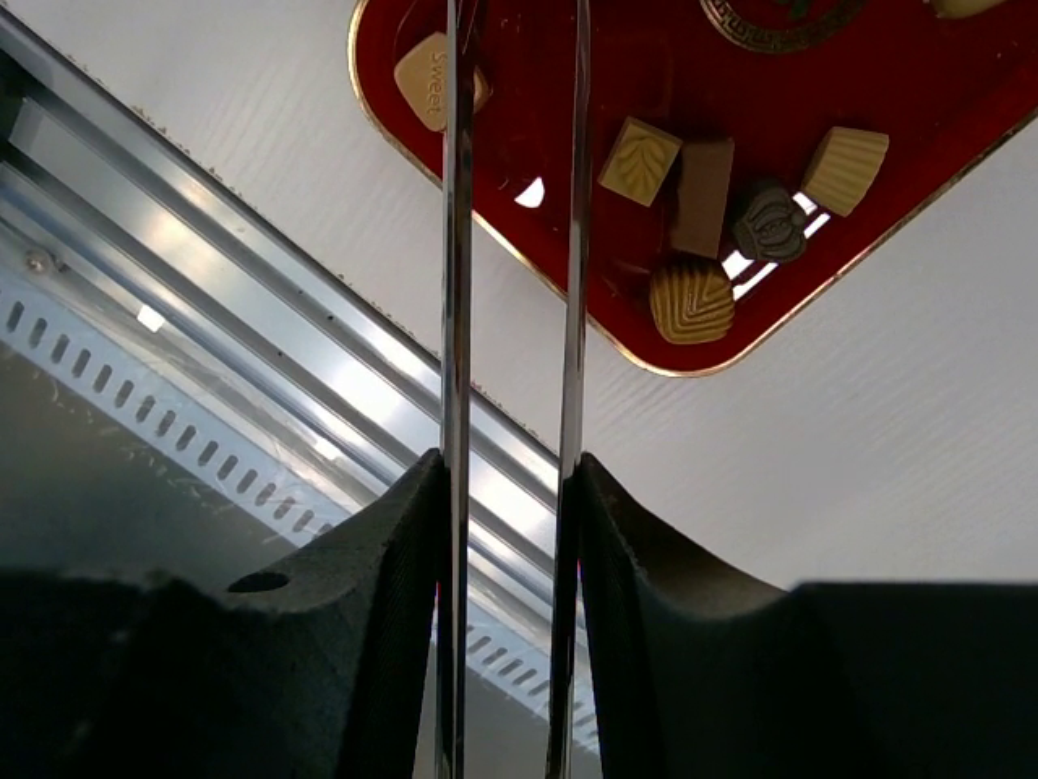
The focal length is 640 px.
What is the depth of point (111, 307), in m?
0.269
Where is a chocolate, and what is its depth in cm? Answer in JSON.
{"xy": [769, 223], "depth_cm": 20.2}
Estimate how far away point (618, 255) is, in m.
0.227
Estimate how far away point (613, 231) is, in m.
0.223
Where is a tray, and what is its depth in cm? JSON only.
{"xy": [949, 88], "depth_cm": 19.1}
